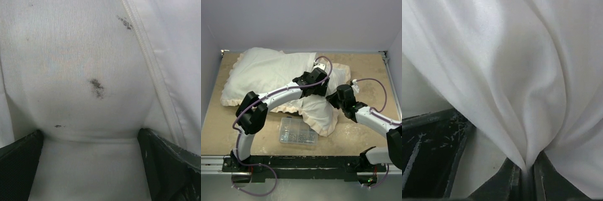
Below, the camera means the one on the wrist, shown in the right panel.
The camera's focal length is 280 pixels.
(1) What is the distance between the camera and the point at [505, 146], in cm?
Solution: About 12.3 cm
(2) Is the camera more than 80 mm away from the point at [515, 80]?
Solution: Yes
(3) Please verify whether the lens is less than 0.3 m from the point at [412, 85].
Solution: Yes
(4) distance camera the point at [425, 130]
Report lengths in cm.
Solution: About 13.9 cm
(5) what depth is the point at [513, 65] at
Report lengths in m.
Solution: About 0.119 m
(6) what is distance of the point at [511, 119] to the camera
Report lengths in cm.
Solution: About 12.2 cm
